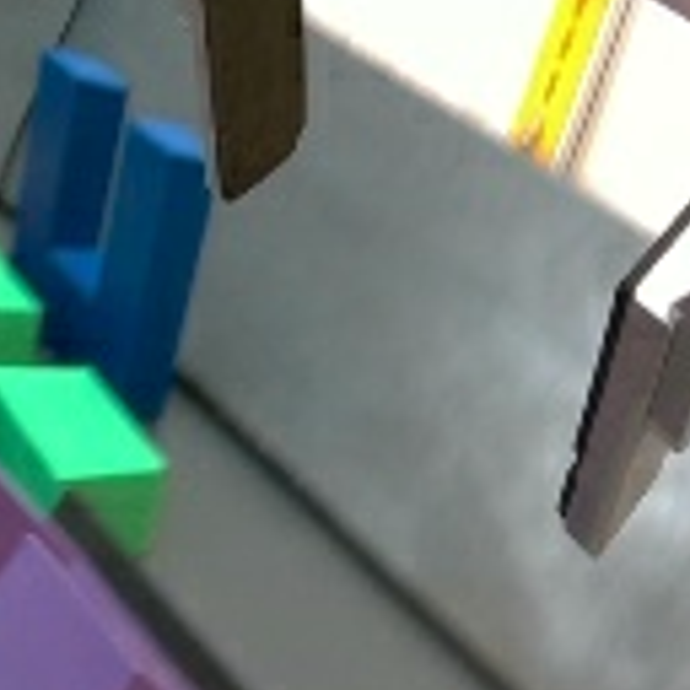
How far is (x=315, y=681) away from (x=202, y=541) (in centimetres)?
7.2

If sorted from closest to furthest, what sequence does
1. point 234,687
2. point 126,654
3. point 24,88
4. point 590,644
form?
point 126,654 → point 234,687 → point 590,644 → point 24,88

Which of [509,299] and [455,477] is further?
[509,299]

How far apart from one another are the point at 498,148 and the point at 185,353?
0.193m

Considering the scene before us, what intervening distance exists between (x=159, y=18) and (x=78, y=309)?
244 millimetres

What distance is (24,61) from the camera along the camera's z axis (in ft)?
1.858

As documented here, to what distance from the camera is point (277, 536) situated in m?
0.376

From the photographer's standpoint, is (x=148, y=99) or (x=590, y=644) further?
(x=148, y=99)

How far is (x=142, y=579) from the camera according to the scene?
0.808 feet

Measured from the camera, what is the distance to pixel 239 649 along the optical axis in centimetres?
30.4

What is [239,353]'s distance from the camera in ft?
1.477

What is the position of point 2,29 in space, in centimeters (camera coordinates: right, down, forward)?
(-21.7, -14.9, 55.7)

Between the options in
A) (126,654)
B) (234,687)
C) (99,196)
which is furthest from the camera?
(99,196)

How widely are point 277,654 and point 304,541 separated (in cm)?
7.5

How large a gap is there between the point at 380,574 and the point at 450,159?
193 mm

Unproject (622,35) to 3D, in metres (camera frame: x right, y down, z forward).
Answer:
(0.164, -0.136, 0.514)

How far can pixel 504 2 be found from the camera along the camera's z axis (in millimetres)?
582

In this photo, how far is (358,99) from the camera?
1.702ft

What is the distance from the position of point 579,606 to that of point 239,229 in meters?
0.249

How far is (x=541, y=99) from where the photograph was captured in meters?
0.527

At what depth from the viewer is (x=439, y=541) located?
38.0 cm

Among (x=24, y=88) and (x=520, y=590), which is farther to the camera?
(x=24, y=88)

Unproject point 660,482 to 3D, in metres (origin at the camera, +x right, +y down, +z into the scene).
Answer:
(0.142, 0.047, 0.374)
